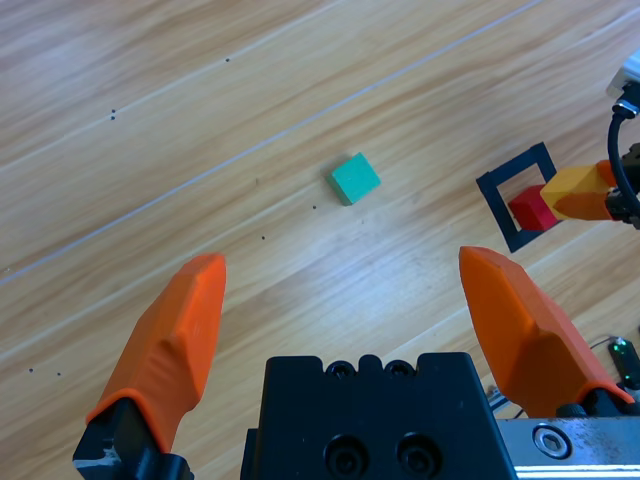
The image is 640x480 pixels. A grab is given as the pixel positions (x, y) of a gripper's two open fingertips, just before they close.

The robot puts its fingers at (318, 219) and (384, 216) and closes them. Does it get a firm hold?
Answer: No

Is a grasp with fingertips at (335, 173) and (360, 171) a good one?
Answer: No

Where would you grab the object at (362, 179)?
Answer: [[339, 153], [360, 208]]

